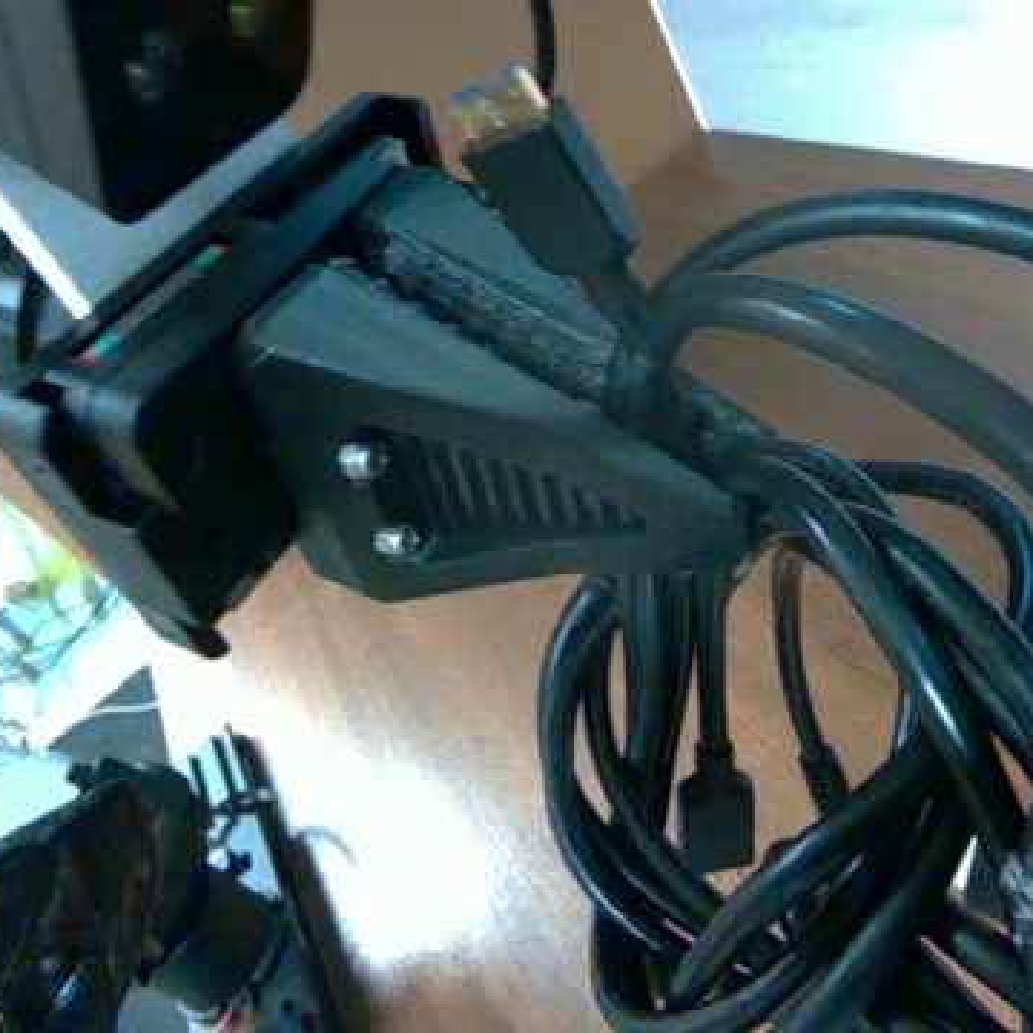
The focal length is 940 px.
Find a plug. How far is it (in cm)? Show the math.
Location: (718, 790)
Edges: (681, 807), (753, 807)
Size in pixels = 753 − 681 = 72 px
Physical size ≈ 1.3 cm
Distance from the camera = focal length × physical size / size in pixels = 940 × 1.3 / 72 = 17.0 cm
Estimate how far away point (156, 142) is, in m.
0.120
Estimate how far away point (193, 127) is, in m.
0.124
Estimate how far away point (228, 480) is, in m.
0.149
